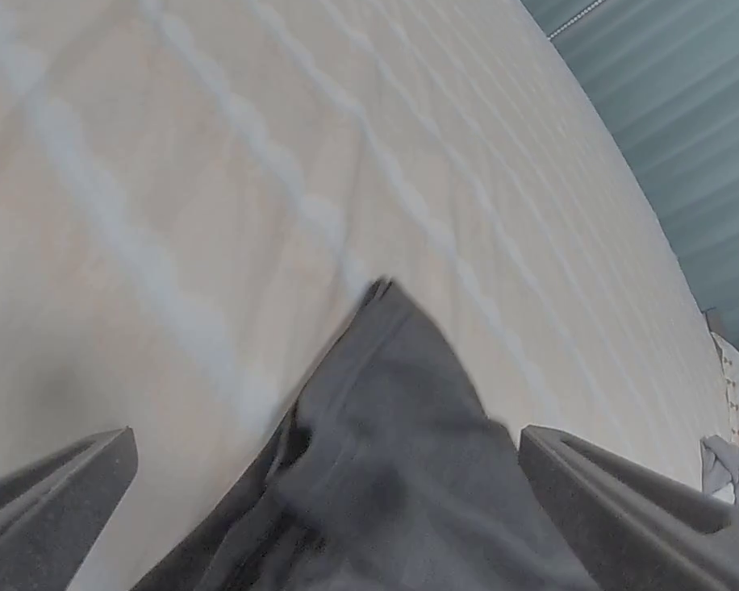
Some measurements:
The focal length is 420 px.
Between the surface at 319,317 and the surface at 567,379, which is further from where the shot was taken? Answer: The surface at 567,379.
What's the depth to the surface at 247,139? [cm] No need to be exact. Answer: 17 cm.
When you look at this picture and think about how far things are from the camera, which would you say is nearer, the surface at 243,538 or the surface at 342,406? Answer: The surface at 243,538.
What's the z-distance of the surface at 238,439 from the camera? [cm] No need to be exact. Answer: 13 cm.
What distance is the surface at 302,210 from the camera at? [cm] No need to be exact. Answer: 18 cm.
